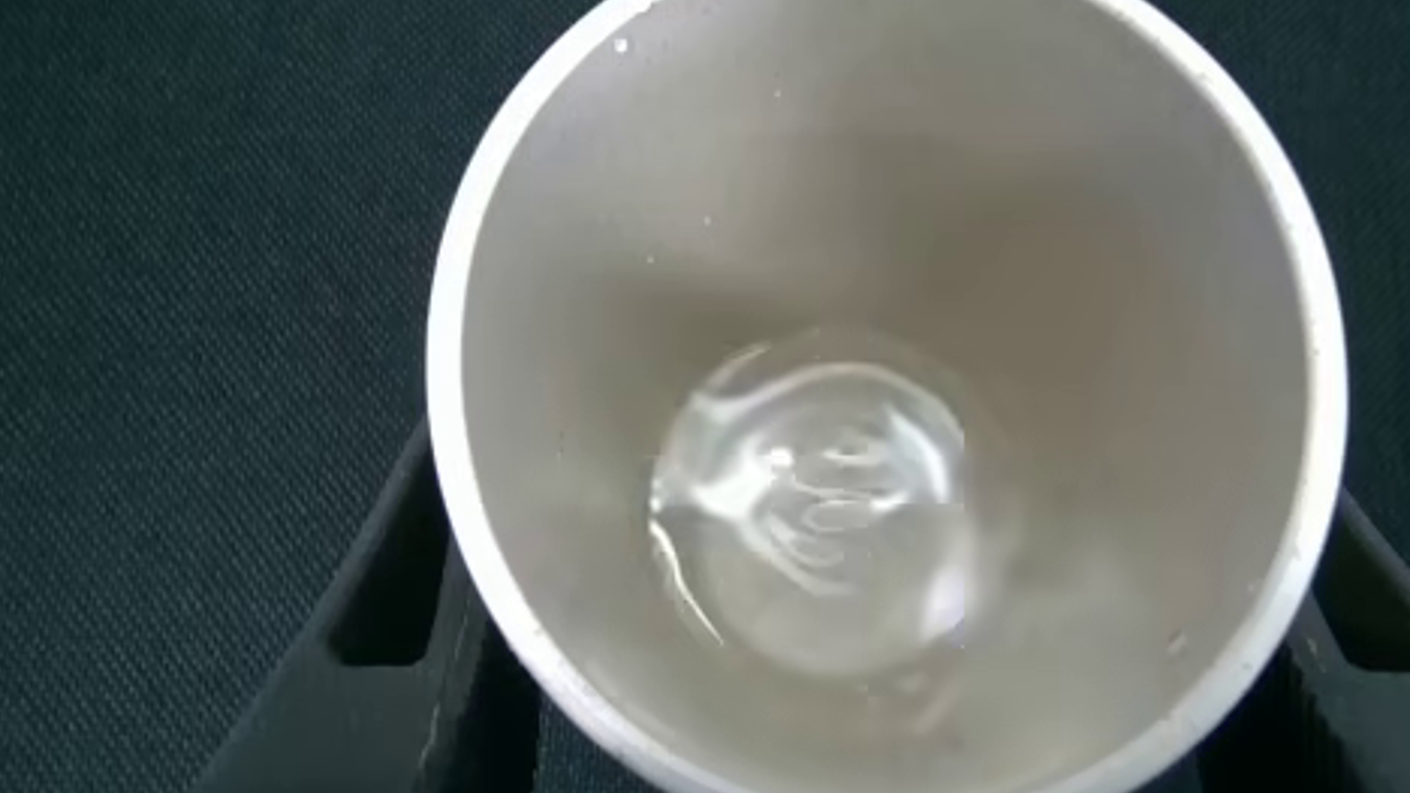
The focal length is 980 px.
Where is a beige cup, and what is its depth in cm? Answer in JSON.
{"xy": [1074, 236], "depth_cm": 10.1}
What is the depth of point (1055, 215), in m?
0.10
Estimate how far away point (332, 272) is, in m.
0.19
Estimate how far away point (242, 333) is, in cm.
18.5
